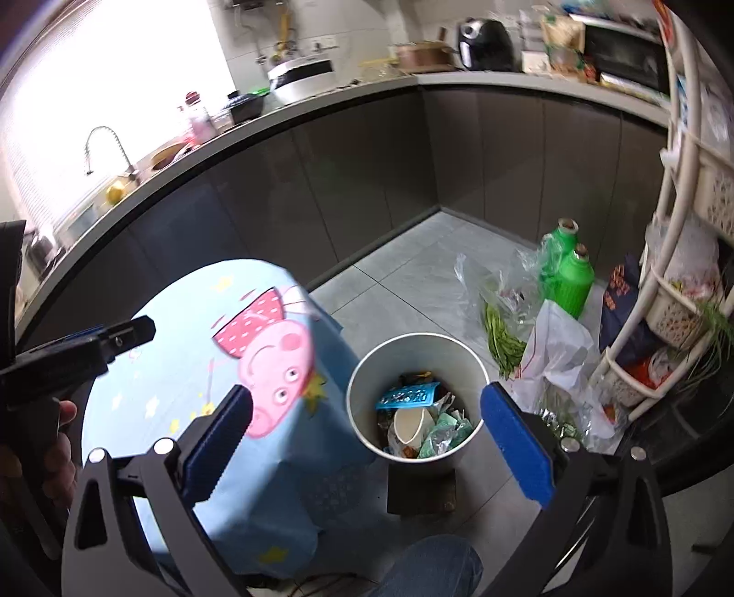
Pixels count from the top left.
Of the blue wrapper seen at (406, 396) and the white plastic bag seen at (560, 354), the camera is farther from the white plastic bag.
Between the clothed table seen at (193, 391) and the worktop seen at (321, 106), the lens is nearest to the clothed table.
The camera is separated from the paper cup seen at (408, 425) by four hundred millimetres.
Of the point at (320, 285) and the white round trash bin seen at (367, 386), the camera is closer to the white round trash bin seen at (367, 386).
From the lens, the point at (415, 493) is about four hundred sixty-one millimetres away.
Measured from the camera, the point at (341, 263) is one thousand three hundred thirty-five millimetres away.
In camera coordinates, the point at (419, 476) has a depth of four hundred seventy-eight millimetres.
